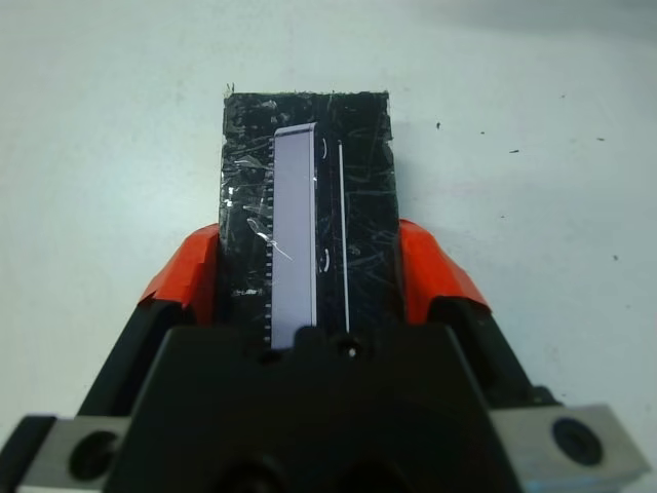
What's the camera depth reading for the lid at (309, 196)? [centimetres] 10.6
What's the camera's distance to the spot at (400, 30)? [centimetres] 14.2
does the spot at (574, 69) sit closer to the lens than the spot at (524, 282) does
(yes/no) No
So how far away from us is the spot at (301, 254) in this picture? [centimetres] 10.2
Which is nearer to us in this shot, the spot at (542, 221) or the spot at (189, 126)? spot at (542, 221)
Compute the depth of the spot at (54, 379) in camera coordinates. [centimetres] 11.3
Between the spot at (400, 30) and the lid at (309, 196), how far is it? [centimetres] 10.1
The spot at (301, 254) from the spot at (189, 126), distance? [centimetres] 8.5
